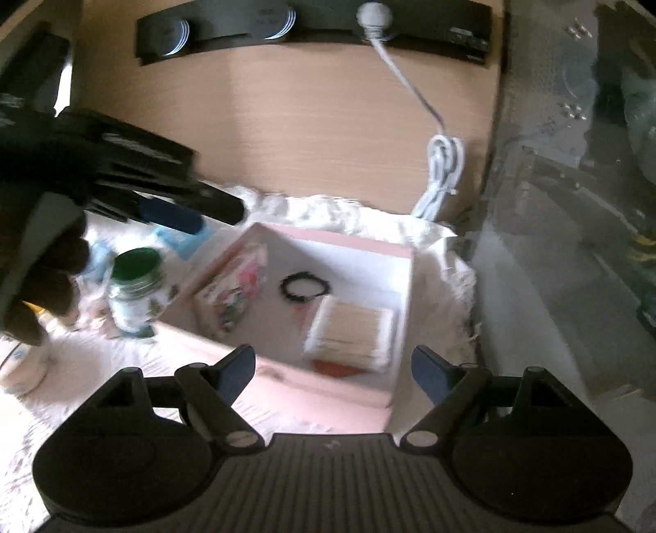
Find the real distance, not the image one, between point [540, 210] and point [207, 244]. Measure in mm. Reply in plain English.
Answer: A straight line from point [540, 210] to point [207, 244] would be 357 millimeters long.
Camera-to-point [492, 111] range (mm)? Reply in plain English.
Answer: Along the camera's viewing axis, point [492, 111] is 305 millimeters out.
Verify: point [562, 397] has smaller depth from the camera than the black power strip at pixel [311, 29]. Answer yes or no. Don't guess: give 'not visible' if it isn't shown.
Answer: Yes
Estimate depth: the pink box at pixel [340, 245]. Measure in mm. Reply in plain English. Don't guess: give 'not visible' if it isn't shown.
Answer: The camera's distance to the pink box at pixel [340, 245] comes out to 344 millimeters.
